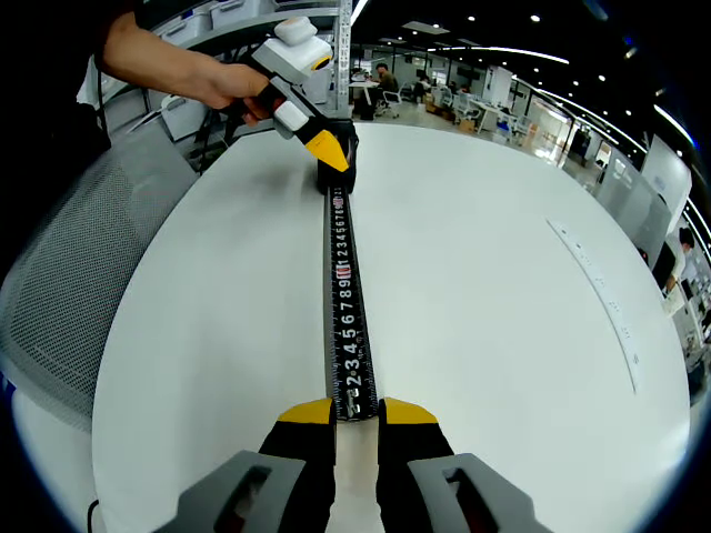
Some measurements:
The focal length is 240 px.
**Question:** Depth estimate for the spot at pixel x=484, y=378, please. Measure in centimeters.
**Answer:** About 13.2cm from the camera.

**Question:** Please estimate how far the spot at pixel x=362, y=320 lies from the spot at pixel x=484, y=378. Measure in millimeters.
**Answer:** 92mm

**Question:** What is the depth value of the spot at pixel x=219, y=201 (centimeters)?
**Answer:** Estimated at 26.2cm.

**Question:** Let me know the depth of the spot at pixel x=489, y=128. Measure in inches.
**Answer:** I'd estimate 130.0in.

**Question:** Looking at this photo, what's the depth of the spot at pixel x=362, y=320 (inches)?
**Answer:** About 5.7in from the camera.

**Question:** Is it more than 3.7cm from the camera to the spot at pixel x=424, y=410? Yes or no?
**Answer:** yes

